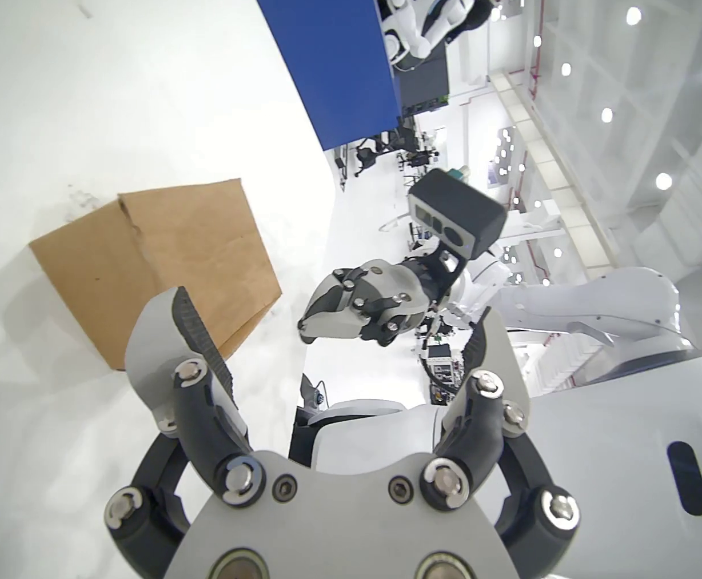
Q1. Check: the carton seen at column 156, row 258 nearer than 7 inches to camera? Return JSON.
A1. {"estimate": true}

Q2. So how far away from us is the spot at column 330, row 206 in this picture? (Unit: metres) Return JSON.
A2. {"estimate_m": 0.534}

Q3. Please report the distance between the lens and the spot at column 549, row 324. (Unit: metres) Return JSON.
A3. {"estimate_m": 0.459}

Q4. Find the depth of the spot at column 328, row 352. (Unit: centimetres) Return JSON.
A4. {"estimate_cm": 226.1}

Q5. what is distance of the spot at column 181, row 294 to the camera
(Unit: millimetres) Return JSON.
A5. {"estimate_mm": 103}

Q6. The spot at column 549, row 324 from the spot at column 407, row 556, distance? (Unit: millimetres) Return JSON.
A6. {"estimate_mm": 527}

